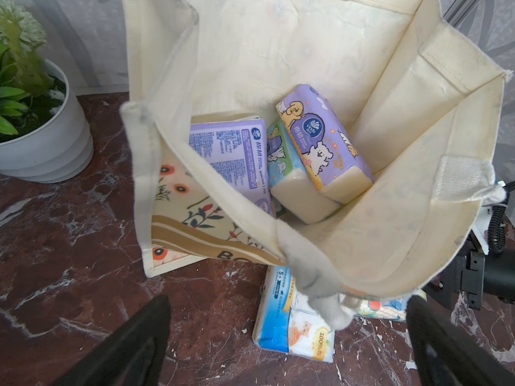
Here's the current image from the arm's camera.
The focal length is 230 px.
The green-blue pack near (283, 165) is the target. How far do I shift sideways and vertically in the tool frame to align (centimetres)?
To line the gripper up with the green-blue pack near (283, 165) in its own frame, it should move 0.9 cm left and 3.2 cm down.
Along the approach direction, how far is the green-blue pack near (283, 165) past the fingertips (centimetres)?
About 20.5 cm.
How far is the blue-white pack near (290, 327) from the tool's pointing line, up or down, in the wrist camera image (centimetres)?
Roughly 17.7 cm down.
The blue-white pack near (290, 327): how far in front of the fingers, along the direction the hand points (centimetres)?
10.4 cm from the fingertips.
